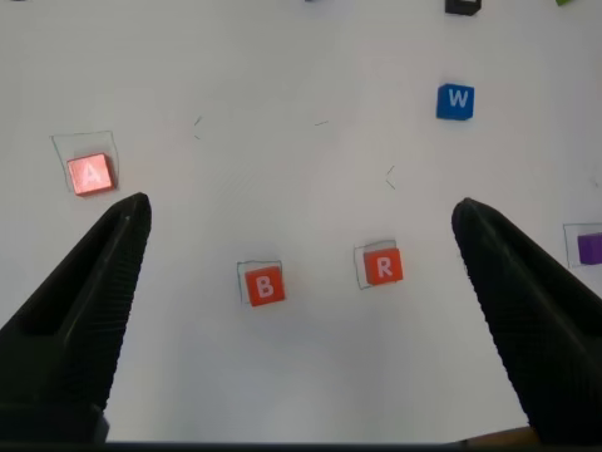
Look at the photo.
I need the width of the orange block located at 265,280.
approx. 32 mm
